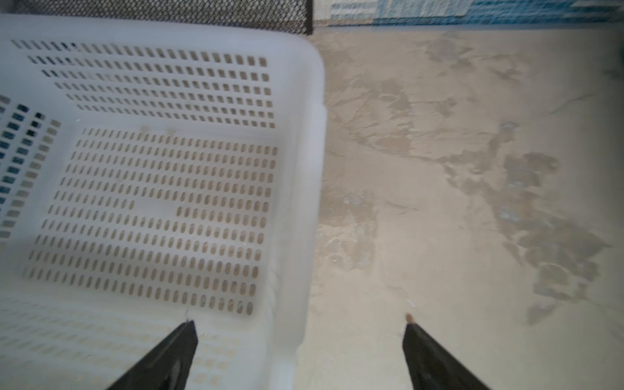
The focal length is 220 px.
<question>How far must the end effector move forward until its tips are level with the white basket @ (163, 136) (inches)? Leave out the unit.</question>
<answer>8.2</answer>
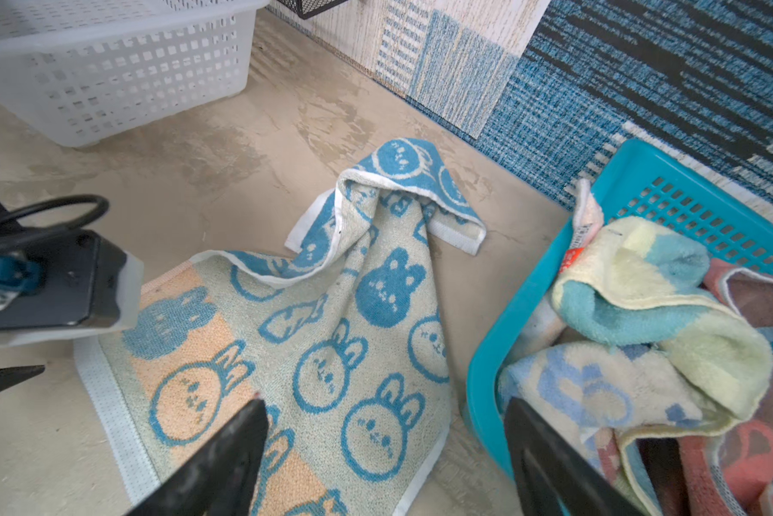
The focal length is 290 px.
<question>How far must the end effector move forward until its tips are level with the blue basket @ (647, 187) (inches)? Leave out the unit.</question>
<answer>9.7</answer>
